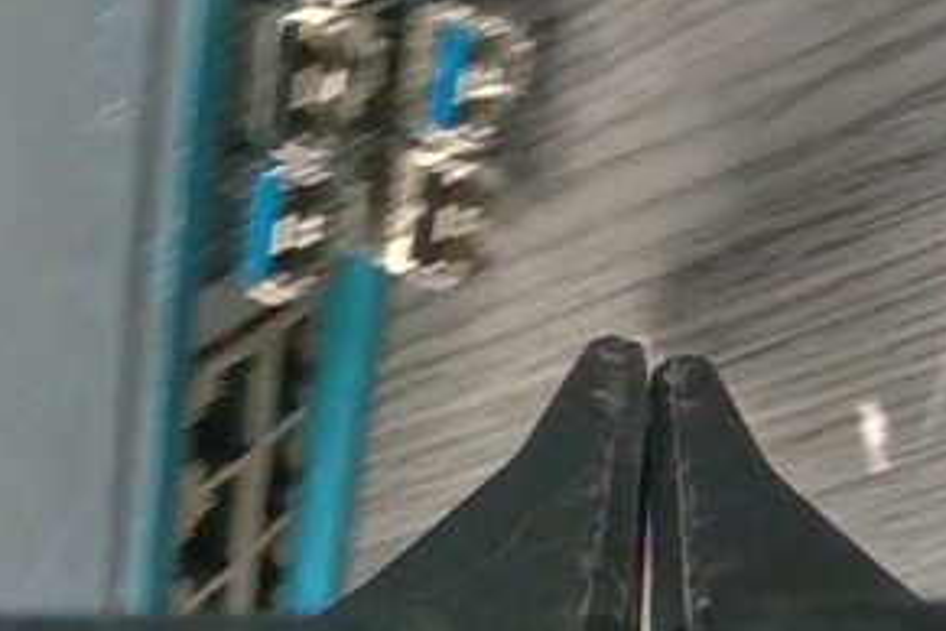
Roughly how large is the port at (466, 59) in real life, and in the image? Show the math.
Physical size ≈ 1.4 cm
Endpoints: (455, 146), (474, 7)
Apparent size = √((474 − 455)² + (146 − 7)²) = 140 px
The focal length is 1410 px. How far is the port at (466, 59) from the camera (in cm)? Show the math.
Depth = focal length × physical size / apparent size = 1410 × 1.4 / 140 = 14.1 cm
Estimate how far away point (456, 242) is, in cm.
14.6
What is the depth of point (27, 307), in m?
0.13
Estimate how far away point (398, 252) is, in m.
0.14
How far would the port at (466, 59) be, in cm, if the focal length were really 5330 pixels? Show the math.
Depth = focal length × physical size / apparent size = 5330 × 1.4 / 140 = 53.3 cm
